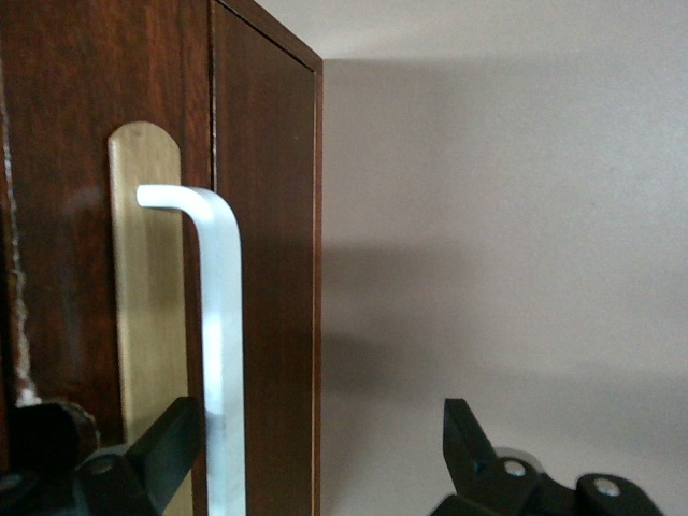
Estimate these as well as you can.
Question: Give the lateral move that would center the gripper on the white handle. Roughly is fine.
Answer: 31 mm left

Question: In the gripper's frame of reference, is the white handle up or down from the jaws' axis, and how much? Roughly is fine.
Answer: 78 mm up

